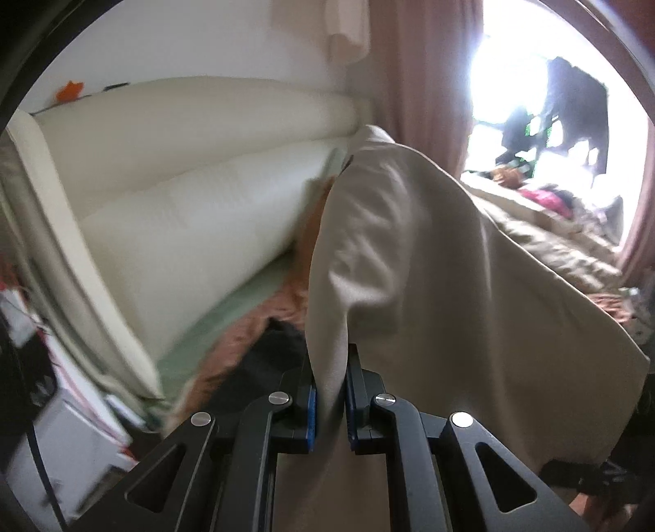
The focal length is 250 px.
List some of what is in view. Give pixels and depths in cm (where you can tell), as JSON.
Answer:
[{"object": "large beige garment", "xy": [430, 262]}, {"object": "brown quilt", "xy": [552, 245]}, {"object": "cream padded headboard", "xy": [196, 180], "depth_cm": 51.1}]

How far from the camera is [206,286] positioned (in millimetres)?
585

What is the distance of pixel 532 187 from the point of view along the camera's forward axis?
1324mm

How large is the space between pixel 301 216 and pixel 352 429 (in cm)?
88.6

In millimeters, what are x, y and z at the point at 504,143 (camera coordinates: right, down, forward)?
(1356, -1078, 1349)

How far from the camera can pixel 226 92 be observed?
505 mm

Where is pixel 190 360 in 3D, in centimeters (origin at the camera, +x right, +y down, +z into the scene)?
(-33.4, 18.8, 53.0)

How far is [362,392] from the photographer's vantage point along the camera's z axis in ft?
0.269

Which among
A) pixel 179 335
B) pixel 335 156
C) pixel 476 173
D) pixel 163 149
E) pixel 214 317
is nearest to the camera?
pixel 163 149

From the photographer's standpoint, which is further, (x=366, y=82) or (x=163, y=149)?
(x=366, y=82)

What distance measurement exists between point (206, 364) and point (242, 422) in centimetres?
54.7

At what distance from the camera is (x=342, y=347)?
0.322 ft

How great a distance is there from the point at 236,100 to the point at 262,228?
0.406 meters

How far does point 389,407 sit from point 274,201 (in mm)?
774

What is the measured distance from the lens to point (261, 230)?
726 millimetres

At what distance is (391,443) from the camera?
0.062 m

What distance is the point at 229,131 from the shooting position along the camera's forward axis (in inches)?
22.10

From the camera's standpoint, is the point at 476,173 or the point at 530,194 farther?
the point at 476,173
